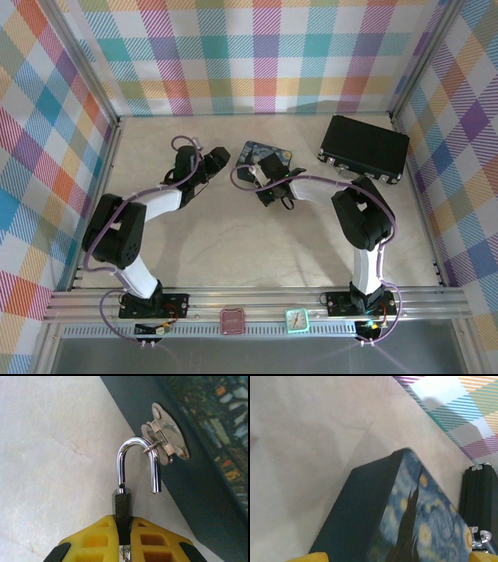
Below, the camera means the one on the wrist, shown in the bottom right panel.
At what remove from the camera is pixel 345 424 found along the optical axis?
0.281 metres

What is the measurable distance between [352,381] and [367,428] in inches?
2.59

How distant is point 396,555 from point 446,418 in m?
0.420

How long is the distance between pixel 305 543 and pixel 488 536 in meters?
0.322

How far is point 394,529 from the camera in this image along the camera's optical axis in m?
0.179

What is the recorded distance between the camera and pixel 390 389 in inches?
15.02

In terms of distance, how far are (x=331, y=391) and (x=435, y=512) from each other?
181 millimetres

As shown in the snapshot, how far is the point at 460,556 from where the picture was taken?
0.841ft

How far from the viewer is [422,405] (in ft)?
1.603

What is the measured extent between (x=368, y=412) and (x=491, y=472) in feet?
1.069

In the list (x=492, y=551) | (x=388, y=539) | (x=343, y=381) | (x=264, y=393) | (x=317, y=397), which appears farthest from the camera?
(x=492, y=551)

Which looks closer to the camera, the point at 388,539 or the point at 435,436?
the point at 388,539

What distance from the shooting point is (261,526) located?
7.19 inches

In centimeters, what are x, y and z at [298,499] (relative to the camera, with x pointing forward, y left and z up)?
(21.1, 6.6, -2.7)

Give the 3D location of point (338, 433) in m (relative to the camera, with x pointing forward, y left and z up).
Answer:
(0.269, 0.039, 0.040)

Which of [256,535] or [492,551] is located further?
[492,551]

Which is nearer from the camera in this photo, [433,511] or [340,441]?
[433,511]

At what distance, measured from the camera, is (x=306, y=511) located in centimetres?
21.4

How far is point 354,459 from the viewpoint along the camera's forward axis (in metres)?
0.277

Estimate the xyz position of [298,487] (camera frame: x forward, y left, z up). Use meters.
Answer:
(0.215, 0.067, -0.017)

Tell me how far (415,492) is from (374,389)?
0.634ft

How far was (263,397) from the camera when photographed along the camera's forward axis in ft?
0.696

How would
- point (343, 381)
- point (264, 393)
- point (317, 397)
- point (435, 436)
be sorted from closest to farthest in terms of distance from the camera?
1. point (264, 393)
2. point (317, 397)
3. point (343, 381)
4. point (435, 436)
